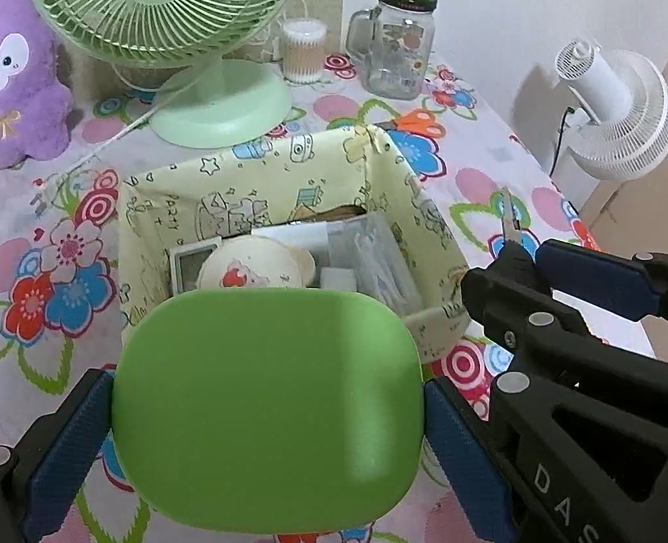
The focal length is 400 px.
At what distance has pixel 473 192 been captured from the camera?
40.3cm

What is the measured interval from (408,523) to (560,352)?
22.0 cm

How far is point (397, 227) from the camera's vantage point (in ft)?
0.95

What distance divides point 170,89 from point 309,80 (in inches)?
7.16

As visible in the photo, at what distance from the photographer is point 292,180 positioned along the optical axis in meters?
0.29

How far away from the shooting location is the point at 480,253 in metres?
0.36

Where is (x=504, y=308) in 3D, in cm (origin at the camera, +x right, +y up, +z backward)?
(5.4, -1.1, -11.8)

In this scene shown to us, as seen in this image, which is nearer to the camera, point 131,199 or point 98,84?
point 131,199

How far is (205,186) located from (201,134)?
0.17m

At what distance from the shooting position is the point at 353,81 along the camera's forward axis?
1.628ft

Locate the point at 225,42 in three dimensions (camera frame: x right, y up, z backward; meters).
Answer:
(-0.088, 0.202, -0.298)

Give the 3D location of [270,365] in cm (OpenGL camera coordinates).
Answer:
(-1.7, -2.6, -10.7)

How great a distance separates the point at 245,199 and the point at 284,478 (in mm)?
229

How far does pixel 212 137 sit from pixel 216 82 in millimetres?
69

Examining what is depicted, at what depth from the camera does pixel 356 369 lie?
11.1 centimetres

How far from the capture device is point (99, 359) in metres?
0.27

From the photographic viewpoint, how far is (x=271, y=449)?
0.10m

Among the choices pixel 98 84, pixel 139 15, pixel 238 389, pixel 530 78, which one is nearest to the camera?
pixel 238 389

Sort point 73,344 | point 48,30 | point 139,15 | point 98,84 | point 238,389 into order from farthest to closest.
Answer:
1. point 98,84
2. point 48,30
3. point 73,344
4. point 139,15
5. point 238,389

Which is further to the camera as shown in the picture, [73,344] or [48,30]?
[48,30]

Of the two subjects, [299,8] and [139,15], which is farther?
[299,8]

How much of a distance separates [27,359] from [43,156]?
265 millimetres

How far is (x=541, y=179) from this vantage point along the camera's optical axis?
1.420ft
